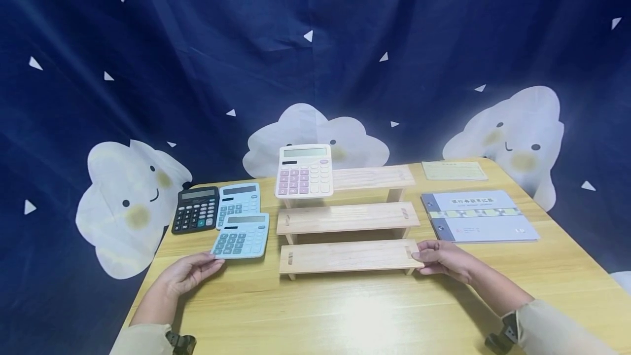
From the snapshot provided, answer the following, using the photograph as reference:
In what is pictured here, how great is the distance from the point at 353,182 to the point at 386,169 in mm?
86

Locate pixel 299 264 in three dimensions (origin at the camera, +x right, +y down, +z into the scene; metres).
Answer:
(-0.039, 0.203, 0.486)

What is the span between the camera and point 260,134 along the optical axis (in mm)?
653

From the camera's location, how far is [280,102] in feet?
1.930

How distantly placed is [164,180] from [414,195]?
714 mm

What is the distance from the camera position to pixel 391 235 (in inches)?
22.46

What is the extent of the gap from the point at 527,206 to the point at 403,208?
0.357 m

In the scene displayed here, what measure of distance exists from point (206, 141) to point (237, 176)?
16.4 cm

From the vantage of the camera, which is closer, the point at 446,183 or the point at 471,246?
the point at 471,246

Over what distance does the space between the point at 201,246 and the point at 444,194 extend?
666 millimetres

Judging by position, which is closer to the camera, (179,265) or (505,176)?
(179,265)

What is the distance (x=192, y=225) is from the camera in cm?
63.2

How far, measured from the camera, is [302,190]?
1.525 ft

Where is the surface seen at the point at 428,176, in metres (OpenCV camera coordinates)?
(0.340, -0.002, 0.711)

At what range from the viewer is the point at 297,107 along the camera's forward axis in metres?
0.605

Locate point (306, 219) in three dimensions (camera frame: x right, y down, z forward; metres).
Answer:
(-0.024, 0.101, 0.499)

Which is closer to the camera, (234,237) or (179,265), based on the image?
(179,265)

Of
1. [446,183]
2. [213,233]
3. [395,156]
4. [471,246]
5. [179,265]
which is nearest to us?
[179,265]

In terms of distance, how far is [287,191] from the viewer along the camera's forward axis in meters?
0.466

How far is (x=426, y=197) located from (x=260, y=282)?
490mm

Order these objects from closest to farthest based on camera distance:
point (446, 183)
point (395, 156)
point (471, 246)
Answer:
point (471, 246)
point (446, 183)
point (395, 156)

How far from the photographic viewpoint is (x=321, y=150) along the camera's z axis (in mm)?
523

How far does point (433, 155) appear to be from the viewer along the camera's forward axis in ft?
2.431
